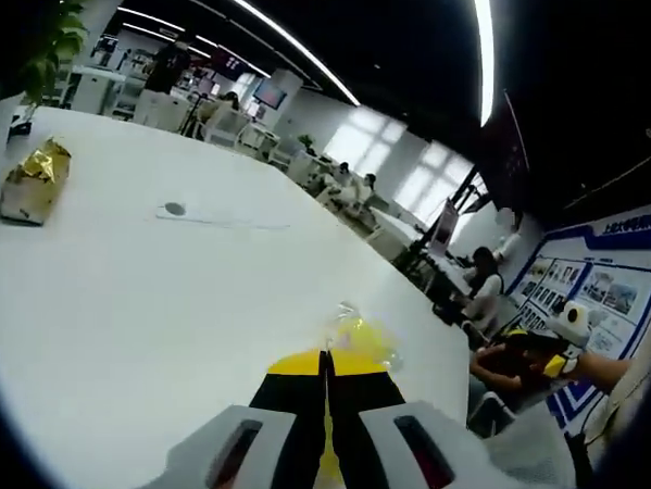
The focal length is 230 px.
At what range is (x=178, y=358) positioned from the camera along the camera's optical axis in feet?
0.52

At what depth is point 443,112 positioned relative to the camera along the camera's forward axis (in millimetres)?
3340

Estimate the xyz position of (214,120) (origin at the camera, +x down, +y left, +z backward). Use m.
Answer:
(-1.456, 1.300, -2.191)

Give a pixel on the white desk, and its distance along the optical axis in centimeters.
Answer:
(136, 297), 17.2 centimeters

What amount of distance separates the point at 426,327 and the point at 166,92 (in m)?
2.89

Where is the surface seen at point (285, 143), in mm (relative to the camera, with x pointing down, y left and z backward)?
(-1747, 699, -3704)

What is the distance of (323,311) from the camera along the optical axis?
1.174 ft

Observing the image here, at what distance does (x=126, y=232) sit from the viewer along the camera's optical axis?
22.2 centimetres

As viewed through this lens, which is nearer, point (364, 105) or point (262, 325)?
point (262, 325)

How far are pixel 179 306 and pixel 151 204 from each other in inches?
8.38

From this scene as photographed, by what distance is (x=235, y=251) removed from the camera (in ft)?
1.16

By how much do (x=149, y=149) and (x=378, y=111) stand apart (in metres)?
5.62

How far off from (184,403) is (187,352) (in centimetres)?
5.3

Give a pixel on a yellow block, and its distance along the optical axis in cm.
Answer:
(360, 339), 27.8 cm

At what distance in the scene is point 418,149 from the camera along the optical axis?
14.766 ft

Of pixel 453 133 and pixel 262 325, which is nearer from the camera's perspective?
pixel 262 325

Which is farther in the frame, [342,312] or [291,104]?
[291,104]

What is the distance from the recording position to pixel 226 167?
0.69 metres

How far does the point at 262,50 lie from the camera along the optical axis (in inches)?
167.47
